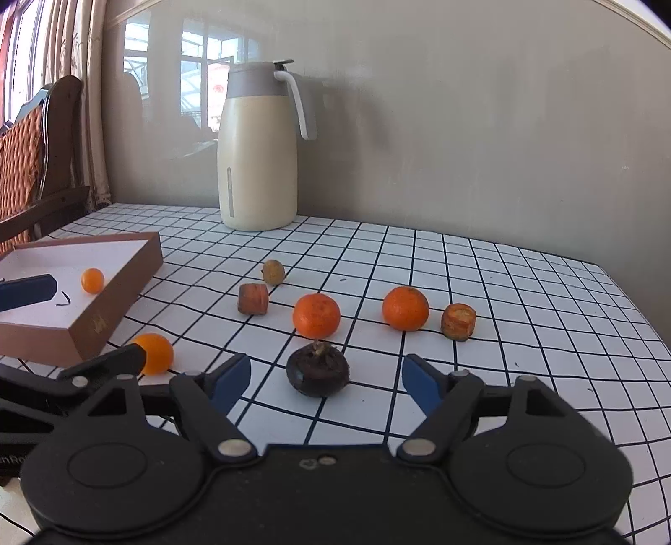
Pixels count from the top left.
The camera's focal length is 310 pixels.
Is the dark fruit seen at (318,369) small enough across to fit between gripper fingers set to 3 inches?
a) No
b) Yes
b) Yes
In the displayed image, does the small brownish fruit seen at (457,324) lie down or up relative to the cream thermos jug?
a) up
b) down
b) down
In the photo, is the small brownish fruit seen at (457,324) right or left of the cream thermos jug?
a) left
b) right
b) right
Is the small orange fruit seen at (404,305) narrow enough for the robot's fingers, which open to 3 inches?
a) No
b) Yes
b) Yes
Compared to the dark fruit seen at (318,369), does the small brownish fruit seen at (457,324) lie to the left or the right in this wrist-camera image?
a) right
b) left
a) right
In this photo, which way must the cream thermos jug travel vertically to reach the small orange fruit seen at (404,305): up or down?
a) up
b) down
b) down
Measured from the camera's view, what's the offset of the dark fruit seen at (318,369) from the small orange fruit seen at (404,305) in left/right, up/down and forward/back?
a) left: 3 inches, down: 2 inches, back: 3 inches
b) left: 3 inches, up: 2 inches, back: 3 inches
c) right: 3 inches, up: 2 inches, back: 3 inches
d) right: 3 inches, down: 2 inches, back: 3 inches
a) left: 3 inches, down: 2 inches, back: 3 inches
What depth direction, closer to the camera or farther from it, takes the small brownish fruit seen at (457,324) to the cream thermos jug?
a) closer
b) farther
b) farther
